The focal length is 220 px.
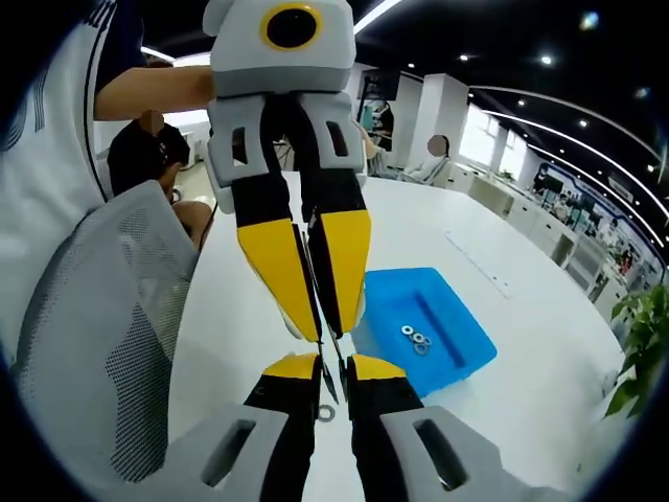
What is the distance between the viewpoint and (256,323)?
25.1cm

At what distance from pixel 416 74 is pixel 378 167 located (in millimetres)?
3047

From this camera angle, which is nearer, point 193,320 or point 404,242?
point 193,320

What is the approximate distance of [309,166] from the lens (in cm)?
9.4

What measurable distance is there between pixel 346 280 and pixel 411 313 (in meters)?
0.254

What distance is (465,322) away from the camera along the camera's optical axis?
9.59 inches

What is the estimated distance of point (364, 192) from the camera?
72.7 centimetres

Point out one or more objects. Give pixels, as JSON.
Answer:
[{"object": "mesh chair", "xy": [115, 313]}, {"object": "tweezers", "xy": [325, 369]}]

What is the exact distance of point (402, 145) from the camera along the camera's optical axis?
13.629 ft

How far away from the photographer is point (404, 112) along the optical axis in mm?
3751

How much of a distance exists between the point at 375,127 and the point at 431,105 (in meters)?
2.662

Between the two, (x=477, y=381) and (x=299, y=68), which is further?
(x=477, y=381)

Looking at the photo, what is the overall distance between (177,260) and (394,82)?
2034 mm

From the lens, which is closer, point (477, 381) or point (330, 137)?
point (330, 137)

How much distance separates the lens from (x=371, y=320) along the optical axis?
0.265m

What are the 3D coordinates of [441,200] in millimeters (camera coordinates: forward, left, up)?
(847, -448, 237)

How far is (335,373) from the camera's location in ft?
0.701

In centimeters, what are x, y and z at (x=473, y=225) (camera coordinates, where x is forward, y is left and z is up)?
(67.2, -48.4, 10.8)
